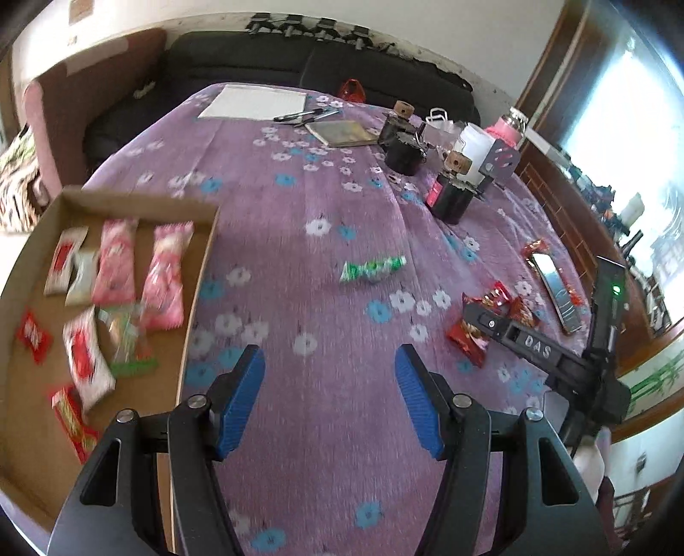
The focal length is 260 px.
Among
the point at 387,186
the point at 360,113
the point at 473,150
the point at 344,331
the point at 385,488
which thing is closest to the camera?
the point at 385,488

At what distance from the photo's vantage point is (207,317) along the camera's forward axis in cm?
19.0

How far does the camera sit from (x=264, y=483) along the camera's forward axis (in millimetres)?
134

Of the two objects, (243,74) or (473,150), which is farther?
(243,74)

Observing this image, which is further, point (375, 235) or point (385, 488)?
point (375, 235)

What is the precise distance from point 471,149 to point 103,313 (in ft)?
1.793

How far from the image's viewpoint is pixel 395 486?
0.486 feet

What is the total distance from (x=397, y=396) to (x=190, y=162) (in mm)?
349

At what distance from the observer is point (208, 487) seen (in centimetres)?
4.2

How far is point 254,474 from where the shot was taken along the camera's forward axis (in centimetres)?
13.6

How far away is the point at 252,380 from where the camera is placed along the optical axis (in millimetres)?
98

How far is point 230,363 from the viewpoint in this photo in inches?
6.93

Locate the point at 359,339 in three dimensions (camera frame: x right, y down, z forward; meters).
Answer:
(0.024, 0.049, 0.213)

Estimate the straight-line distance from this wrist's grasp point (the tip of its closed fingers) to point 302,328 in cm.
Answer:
7.9

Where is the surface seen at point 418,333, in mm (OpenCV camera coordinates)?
(82, 48, 231)

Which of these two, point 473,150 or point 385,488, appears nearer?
point 385,488

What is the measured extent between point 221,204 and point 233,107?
0.290m

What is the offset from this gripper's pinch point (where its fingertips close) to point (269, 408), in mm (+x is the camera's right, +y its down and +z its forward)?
(-42, 55, 35)

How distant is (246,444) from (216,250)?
0.543 feet

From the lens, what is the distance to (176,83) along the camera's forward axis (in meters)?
0.949

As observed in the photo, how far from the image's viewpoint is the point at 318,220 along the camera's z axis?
0.895 ft

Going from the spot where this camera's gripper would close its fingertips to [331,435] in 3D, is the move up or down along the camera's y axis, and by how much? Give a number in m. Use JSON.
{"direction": "down", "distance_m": 0.075}

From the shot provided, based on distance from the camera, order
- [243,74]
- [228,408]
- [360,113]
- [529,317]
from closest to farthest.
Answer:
[228,408]
[529,317]
[360,113]
[243,74]

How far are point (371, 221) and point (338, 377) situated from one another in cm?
17.7

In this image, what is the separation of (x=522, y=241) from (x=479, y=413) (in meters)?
0.440

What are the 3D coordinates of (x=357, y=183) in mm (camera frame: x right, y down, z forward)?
(37, -129, 333)

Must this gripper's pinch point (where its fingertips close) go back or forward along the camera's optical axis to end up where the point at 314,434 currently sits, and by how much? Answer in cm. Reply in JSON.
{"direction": "forward", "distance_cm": 3.2}
